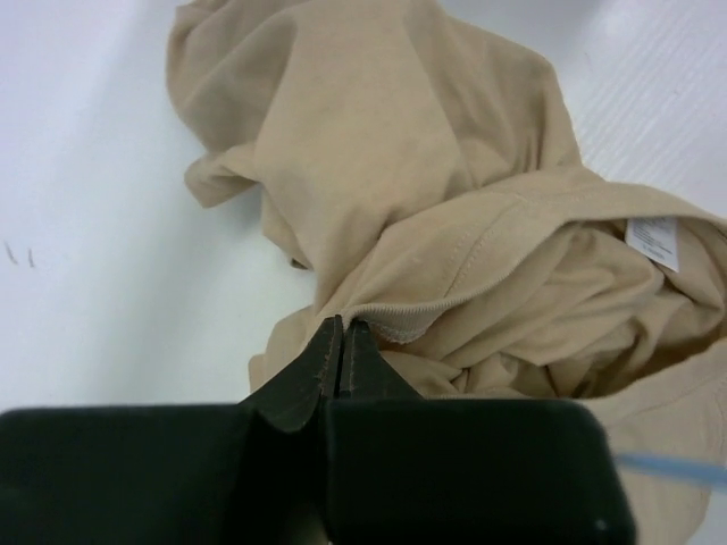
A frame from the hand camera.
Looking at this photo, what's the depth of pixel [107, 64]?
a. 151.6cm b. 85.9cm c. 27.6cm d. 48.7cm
c
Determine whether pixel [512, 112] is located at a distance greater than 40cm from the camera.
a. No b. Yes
a
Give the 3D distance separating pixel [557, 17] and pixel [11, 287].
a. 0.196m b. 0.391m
b
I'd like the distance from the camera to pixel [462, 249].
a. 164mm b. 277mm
a
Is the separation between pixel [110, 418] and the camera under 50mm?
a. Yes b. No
a
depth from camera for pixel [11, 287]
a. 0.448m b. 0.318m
b
